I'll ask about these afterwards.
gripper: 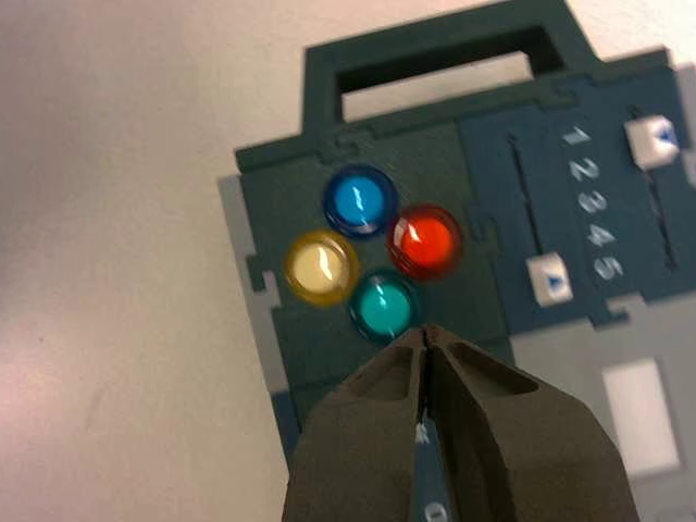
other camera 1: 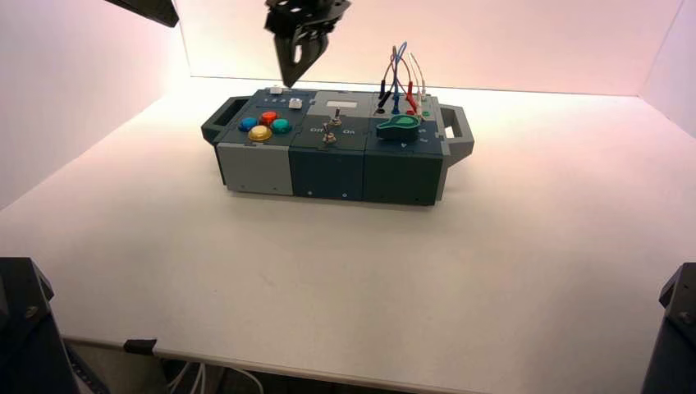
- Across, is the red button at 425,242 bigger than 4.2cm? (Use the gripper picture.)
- no
